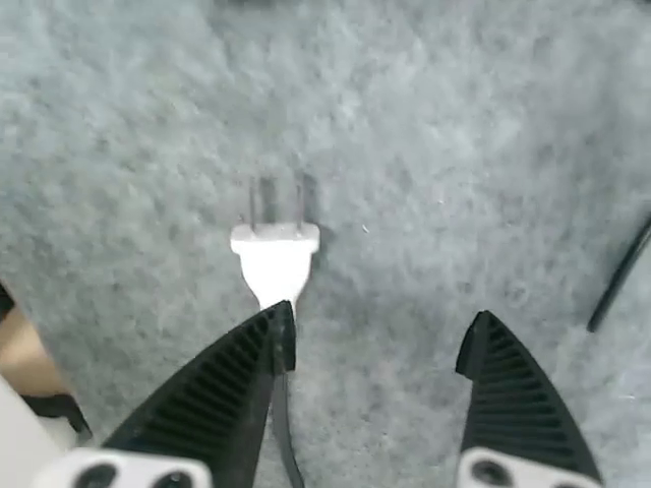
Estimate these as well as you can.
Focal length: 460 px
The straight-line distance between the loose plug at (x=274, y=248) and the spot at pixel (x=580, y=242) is 92 mm.
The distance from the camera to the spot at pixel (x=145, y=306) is 146 mm.
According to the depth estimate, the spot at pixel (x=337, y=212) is 134 mm from the camera.
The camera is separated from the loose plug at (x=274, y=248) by 131 mm.
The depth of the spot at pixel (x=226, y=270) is 141 mm.
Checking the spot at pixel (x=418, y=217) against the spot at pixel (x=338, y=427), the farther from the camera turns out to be the spot at pixel (x=338, y=427).
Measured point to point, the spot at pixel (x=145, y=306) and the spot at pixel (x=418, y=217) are 90 mm apart.
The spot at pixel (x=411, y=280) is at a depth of 144 mm.
